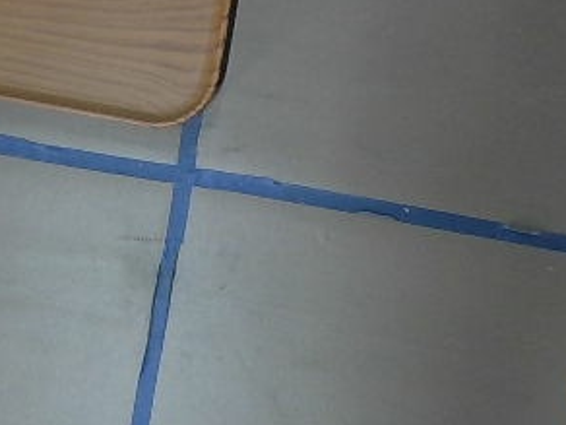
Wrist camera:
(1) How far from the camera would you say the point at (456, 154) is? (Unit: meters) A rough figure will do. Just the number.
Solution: 0.49
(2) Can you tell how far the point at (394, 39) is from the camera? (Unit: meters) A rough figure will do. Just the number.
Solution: 0.48
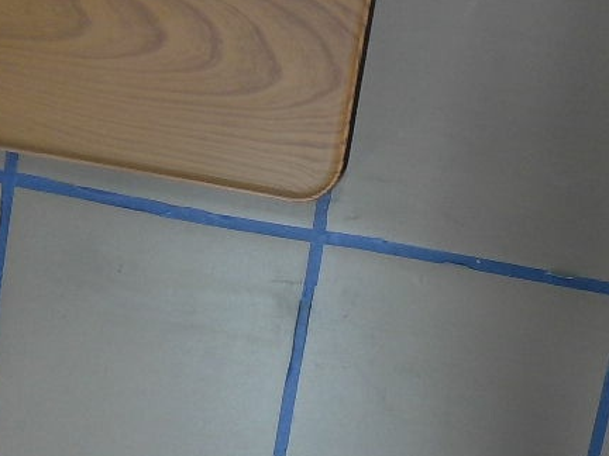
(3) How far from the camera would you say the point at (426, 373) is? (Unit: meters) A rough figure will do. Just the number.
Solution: 0.49
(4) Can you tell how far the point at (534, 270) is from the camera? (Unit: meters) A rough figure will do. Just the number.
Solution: 0.48
